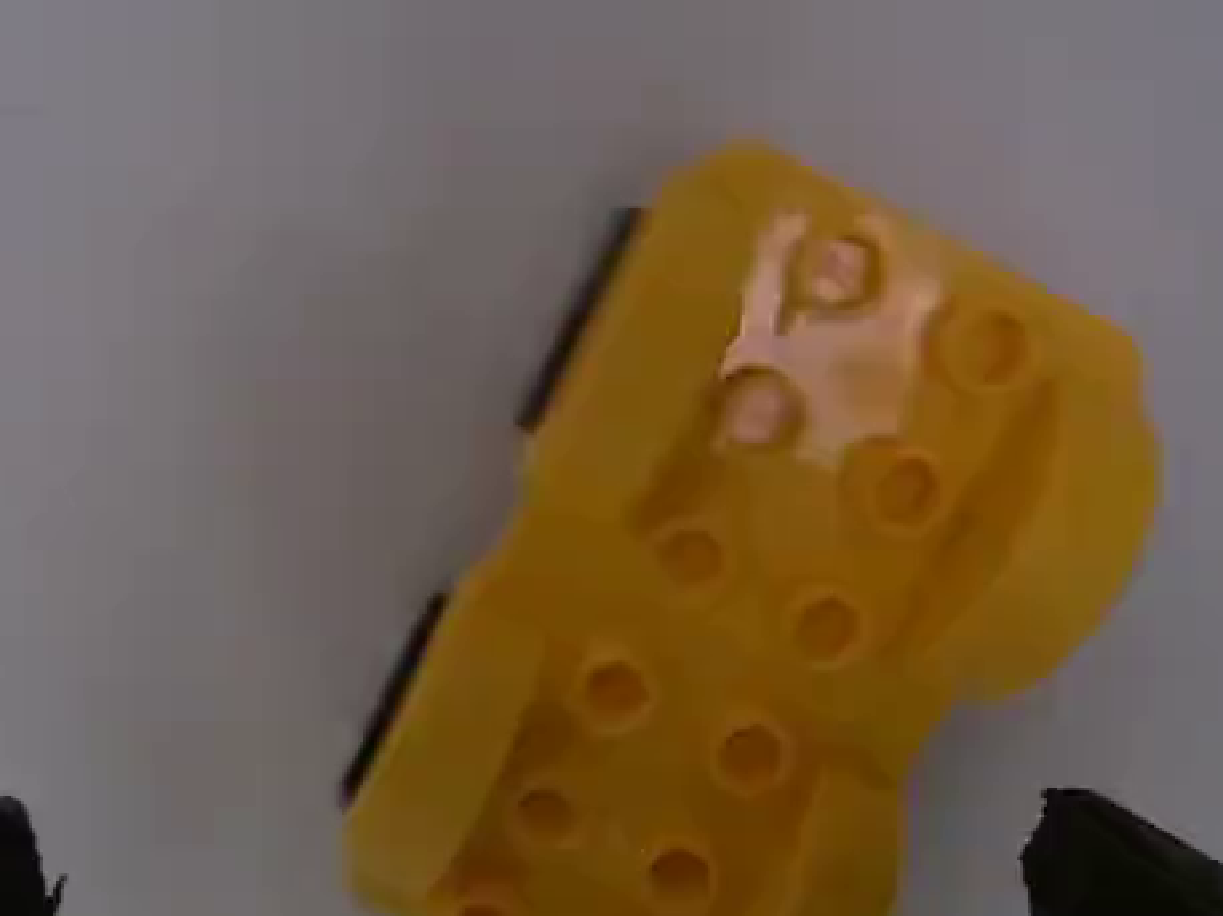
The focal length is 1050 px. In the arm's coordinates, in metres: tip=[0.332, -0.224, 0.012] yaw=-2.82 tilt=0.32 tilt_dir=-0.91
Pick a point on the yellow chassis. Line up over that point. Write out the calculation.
Yellow chassis: pixel (743, 602)
Where the gripper would land: (556, 776)
Gap right in the picture ≈ 0.020 m
Gap up in the picture ≈ 0.020 m
Picture right, in the arm's axes = (cos(yaw), sin(yaw)) = (cos(-2.82), sin(-2.82)) = (-0.949, -0.316)
Picture up, in the arm's axes = (-sin(yaw), cos(yaw)) = (0.316, -0.949)
Move = gap right × picture right + gap up × picture up = 0.020 × (-0.949, -0.316) + 0.020 × (0.316, -0.949) = (-0.013, -0.025) m
Goal = tip + move = (0.332, -0.224) + (-0.013, -0.025) = (0.319, -0.249) m
Length of the move = √((-0.013)² + (-0.025)²) = 0.028 m
Lined up already (within 0.02 m)? 0.028 ≥ 0.02, so no
